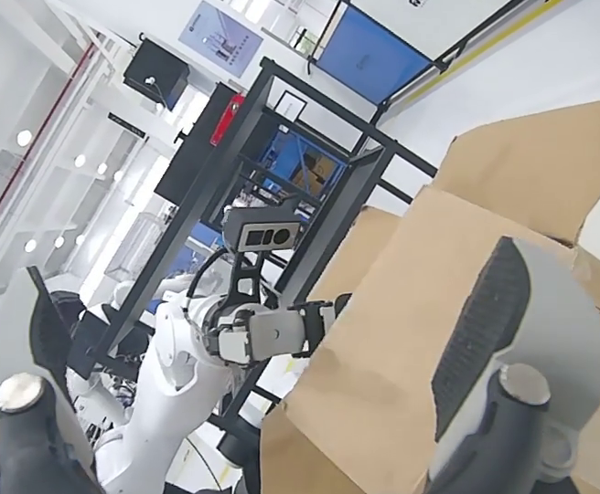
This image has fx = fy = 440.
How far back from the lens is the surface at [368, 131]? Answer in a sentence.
The estimated depth of the surface at [368, 131] from the camera is 1.015 metres.
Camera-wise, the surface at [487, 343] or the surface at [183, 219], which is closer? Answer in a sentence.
Between the surface at [487, 343] and the surface at [183, 219], the one more in the foreground is the surface at [487, 343].
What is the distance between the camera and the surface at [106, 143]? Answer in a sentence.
The surface at [106, 143] has a depth from the camera of 5.452 metres.
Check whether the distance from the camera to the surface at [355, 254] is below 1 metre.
yes
